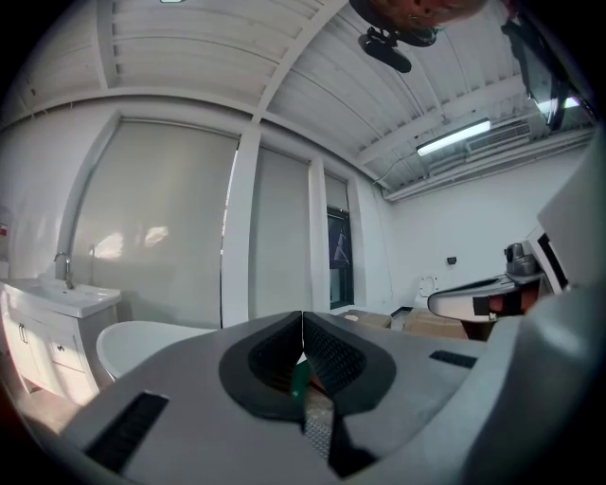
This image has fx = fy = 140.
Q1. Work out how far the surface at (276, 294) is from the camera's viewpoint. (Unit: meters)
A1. 1.433 meters

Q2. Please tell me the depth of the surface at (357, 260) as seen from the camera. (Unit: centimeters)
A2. 217.5 centimeters

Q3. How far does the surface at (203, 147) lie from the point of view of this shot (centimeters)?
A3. 116.3 centimeters

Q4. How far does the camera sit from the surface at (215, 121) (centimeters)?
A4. 115.5 centimeters

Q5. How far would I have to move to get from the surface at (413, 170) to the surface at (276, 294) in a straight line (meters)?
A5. 3.375 meters

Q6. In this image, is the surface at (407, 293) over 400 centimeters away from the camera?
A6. no

